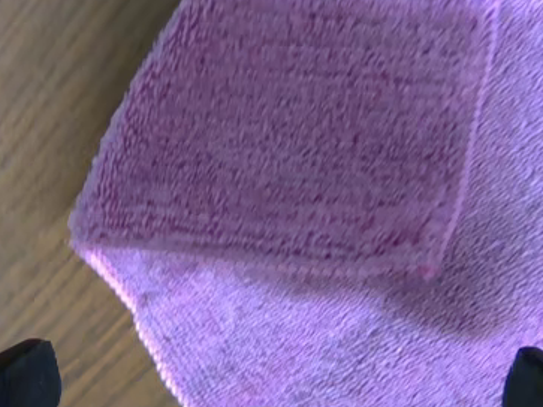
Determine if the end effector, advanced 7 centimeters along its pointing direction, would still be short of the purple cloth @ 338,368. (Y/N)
N
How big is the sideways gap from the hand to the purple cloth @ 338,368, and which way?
1.8 centimeters to the right
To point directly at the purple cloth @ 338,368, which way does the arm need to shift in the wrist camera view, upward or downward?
down
